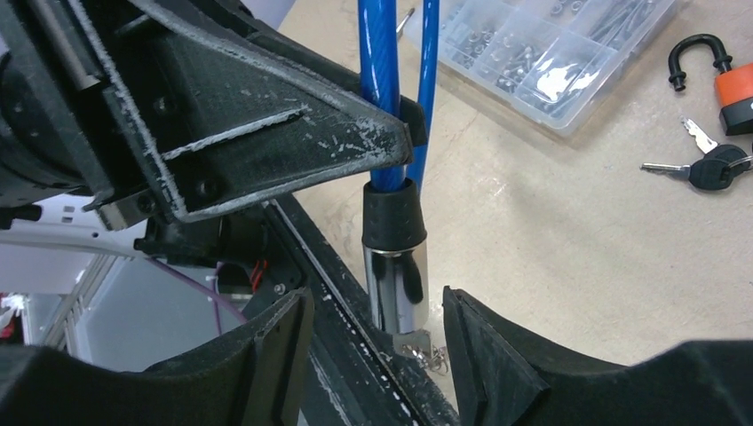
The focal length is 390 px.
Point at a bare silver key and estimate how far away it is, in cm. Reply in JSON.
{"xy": [707, 144], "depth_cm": 27.1}
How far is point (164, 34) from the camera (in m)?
0.120
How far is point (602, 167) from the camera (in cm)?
30.8
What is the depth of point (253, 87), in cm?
12.1
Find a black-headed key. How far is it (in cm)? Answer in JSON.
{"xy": [707, 173], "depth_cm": 26.1}
